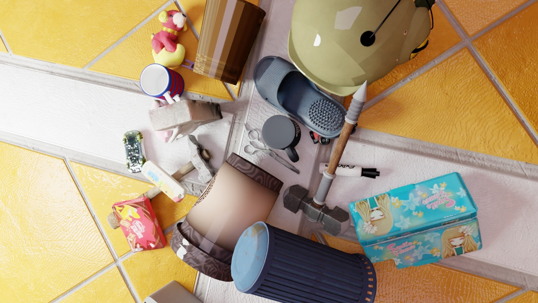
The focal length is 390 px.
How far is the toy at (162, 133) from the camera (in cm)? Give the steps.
Opposite edges: (158, 100), (166, 142)
Real span across the view ≈ 10.2 cm
Apparent span = √((166 − 158)² + (142 − 100)²) = 43 px
Distance = focal length × real span / apparent span = 390 × 10.2 / 43 = 92.5 cm
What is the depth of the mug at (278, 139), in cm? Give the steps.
Opposite edges: (292, 119), (292, 161)
Real span across the view ≈ 9.0 cm
Apparent span = 161 − 119 = 42 px
Distance = focal length × real span / apparent span = 390 × 9.0 / 42 = 83.6 cm
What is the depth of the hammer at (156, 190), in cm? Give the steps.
Opposite edges: (114, 229), (200, 143)
Real span across the view ≈ 29.0 cm
Apparent span = √((200 − 114)² + (229 − 143)²) = 122 px
Distance = focal length × real span / apparent span = 390 × 29.0 / 122 = 92.7 cm
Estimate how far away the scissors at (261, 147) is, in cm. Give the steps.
Opposite edges: (244, 124), (293, 172)
Real span across the view ≈ 15.4 cm
Apparent span = √((293 − 244)² + (172 − 124)²) = 69 px
Distance = focal length × real span / apparent span = 390 × 15.4 / 69 = 87.0 cm
